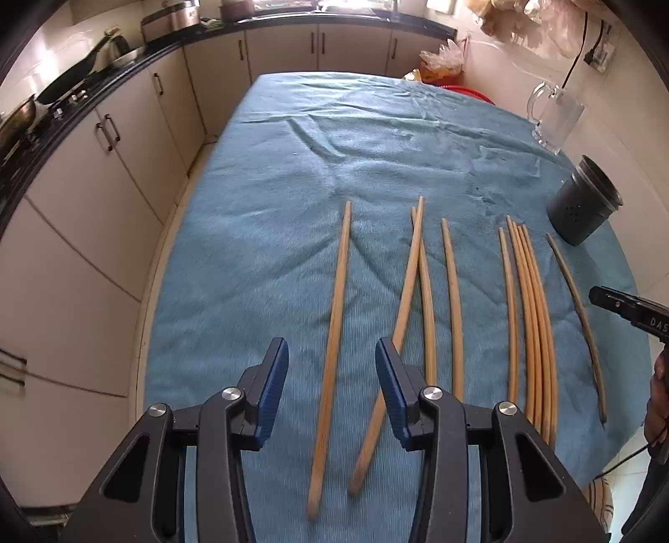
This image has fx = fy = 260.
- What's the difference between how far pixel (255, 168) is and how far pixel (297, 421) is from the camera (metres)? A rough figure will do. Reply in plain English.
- From the camera, pixel (255, 168) is more distant than pixel (297, 421) by 0.10 m.
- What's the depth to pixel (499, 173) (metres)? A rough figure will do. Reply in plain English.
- Measured from the camera, pixel (499, 173) is 0.27 m away.
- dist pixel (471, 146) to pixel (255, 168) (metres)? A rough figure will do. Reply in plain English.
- The distance from pixel (471, 146) to pixel (255, 168) is 0.29 m.
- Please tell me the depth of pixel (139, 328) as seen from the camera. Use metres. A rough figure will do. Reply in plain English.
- As far as I can tell, pixel (139, 328) is 0.81 m from the camera.
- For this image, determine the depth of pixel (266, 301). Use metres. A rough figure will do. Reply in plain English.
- The image puts pixel (266, 301) at a depth of 0.17 m.
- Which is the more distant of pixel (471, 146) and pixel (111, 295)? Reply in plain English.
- Out of pixel (471, 146) and pixel (111, 295), the one further from the camera is pixel (111, 295).
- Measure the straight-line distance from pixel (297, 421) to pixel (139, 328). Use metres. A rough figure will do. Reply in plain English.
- Measured point to point, pixel (297, 421) and pixel (139, 328) are 1.02 m apart.
